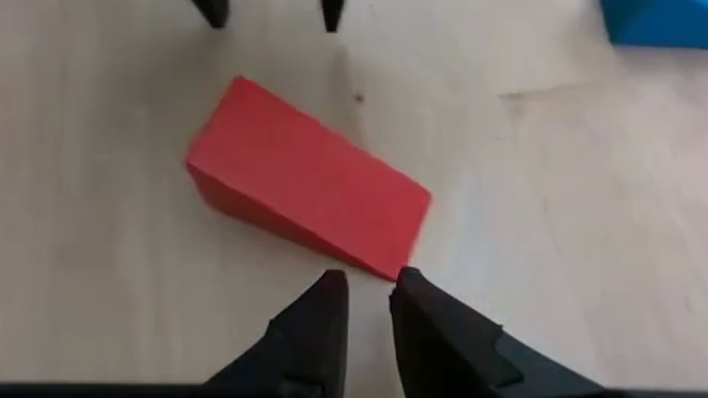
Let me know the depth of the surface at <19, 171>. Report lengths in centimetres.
I'd say 14 centimetres.
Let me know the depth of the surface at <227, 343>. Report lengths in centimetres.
I'd say 12 centimetres.
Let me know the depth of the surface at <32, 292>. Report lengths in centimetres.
I'd say 12 centimetres.
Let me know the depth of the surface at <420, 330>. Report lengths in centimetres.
I'd say 8 centimetres.
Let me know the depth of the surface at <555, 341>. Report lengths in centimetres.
I'd say 12 centimetres.
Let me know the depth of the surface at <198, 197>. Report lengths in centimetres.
I'd say 14 centimetres.
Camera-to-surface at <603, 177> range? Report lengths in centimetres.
Looks like 15 centimetres.
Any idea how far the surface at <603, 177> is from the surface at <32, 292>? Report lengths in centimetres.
Looks like 17 centimetres.
